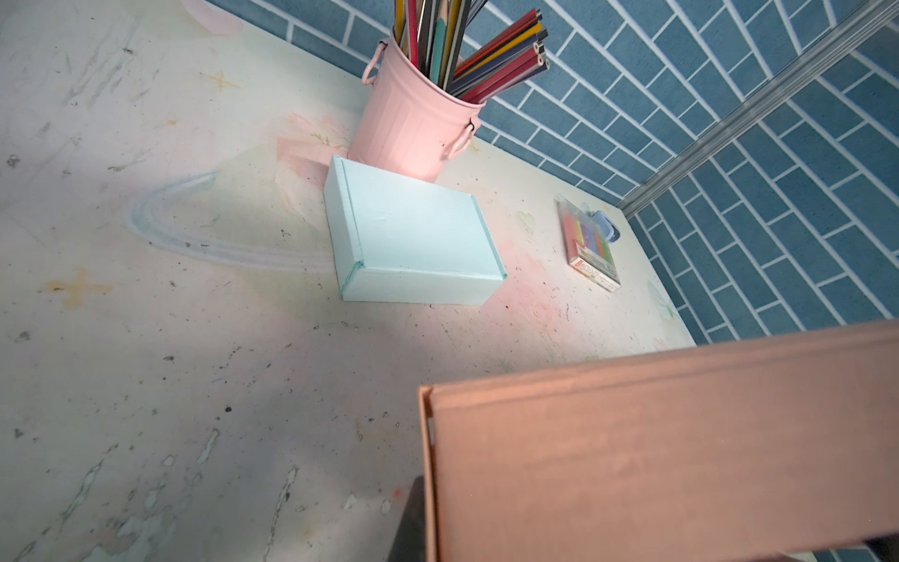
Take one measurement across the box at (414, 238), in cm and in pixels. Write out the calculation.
Actual span: about 11.2 cm
Endpoints: (412, 302), (417, 179)
Span in pixels = sqrt((417 - 412)^2 + (302 - 179)^2) = 123 px
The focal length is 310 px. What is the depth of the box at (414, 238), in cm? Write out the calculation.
Depth = focal length * actual span / span in pixels = 310 * 11.2 / 123 = 28.2 cm
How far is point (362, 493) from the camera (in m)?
0.196
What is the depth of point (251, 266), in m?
0.227
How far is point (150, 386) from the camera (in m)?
0.169
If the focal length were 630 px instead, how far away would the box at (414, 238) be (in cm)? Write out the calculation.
Depth = focal length * actual span / span in pixels = 630 * 11.2 / 123 = 57.4 cm
